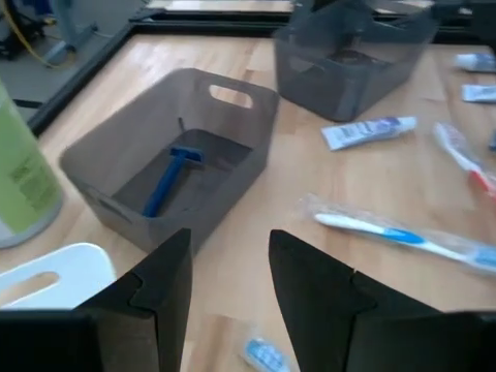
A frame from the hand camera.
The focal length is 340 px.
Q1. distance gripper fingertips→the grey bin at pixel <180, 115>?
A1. About 334 millimetres.

